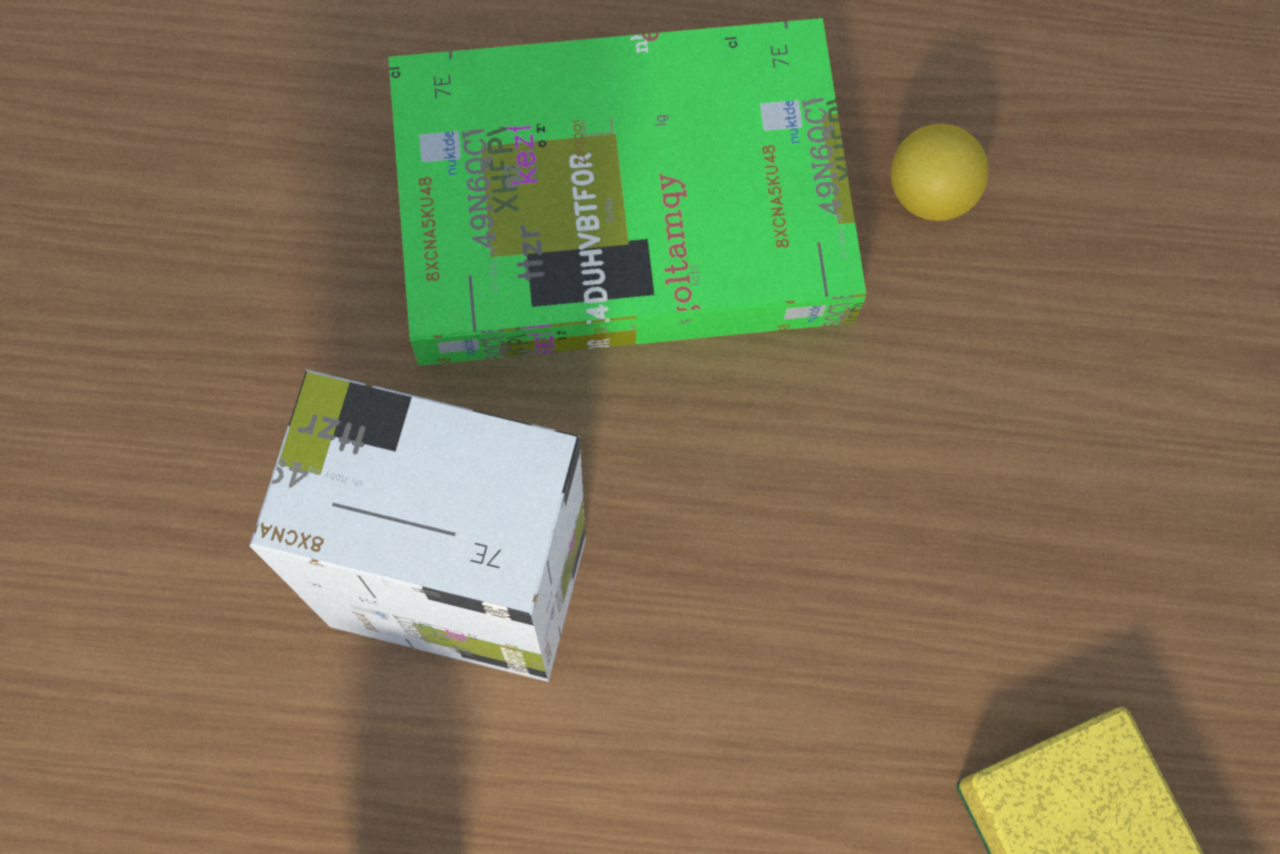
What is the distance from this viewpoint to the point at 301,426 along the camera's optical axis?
21.55 inches

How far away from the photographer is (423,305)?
69.9 cm

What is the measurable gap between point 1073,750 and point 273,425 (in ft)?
1.187

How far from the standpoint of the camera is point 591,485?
714 millimetres

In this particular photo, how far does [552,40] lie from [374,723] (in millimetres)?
325

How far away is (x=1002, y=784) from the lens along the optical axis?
64.7 cm

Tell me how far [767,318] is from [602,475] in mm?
99

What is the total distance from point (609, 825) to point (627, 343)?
208mm

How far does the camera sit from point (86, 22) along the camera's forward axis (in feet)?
2.530

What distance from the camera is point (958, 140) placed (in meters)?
0.717

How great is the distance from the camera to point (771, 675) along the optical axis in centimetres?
69.2

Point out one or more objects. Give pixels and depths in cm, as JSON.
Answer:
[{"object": "ball", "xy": [939, 172], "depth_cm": 71.4}]

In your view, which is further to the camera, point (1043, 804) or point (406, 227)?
point (406, 227)

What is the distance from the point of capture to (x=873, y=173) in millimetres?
757

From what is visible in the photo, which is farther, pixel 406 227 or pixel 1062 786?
pixel 406 227

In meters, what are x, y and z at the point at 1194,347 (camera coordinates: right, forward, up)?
(0.248, 0.737, 0.036)

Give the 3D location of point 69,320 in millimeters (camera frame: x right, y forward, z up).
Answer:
(-253, 730, 47)
